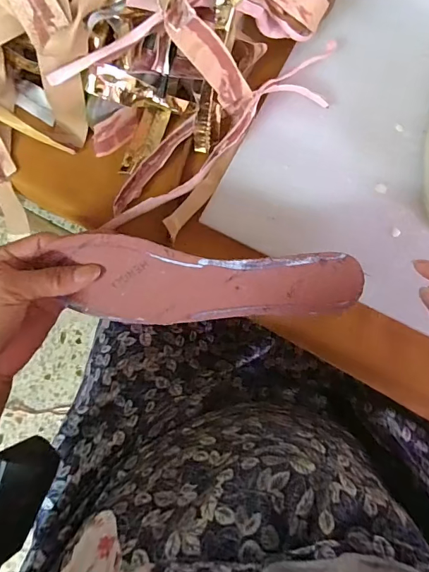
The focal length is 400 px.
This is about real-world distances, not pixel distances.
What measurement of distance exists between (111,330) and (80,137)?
211 millimetres

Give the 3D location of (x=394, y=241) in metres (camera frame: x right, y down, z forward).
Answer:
(0.161, -0.040, 0.341)

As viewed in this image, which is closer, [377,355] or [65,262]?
[65,262]

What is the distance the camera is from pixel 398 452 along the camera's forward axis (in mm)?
430

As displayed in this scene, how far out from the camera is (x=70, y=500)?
390mm

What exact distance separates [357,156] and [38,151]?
0.284 meters

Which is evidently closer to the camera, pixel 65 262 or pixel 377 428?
pixel 65 262

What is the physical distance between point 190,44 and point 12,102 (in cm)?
18.0

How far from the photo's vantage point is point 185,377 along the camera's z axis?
1.417 feet

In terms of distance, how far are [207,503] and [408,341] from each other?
0.200 m

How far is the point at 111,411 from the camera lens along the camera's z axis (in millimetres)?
418

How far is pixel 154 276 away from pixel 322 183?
0.174m

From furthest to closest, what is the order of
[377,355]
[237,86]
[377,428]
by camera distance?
1. [377,428]
2. [377,355]
3. [237,86]

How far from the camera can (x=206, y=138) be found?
0.343 m

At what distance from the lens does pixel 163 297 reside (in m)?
0.303

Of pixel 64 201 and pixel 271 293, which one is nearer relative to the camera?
pixel 271 293

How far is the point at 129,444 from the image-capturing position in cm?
39.9

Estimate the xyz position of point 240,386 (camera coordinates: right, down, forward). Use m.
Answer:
(0.032, 0.107, 0.461)

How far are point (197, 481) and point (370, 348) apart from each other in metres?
0.176

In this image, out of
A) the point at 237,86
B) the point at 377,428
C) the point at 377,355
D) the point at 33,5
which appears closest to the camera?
the point at 33,5

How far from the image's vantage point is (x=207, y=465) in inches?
12.28

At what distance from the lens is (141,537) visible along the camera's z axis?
0.281 meters

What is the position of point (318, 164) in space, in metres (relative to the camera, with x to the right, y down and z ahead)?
(0.097, -0.113, 0.351)
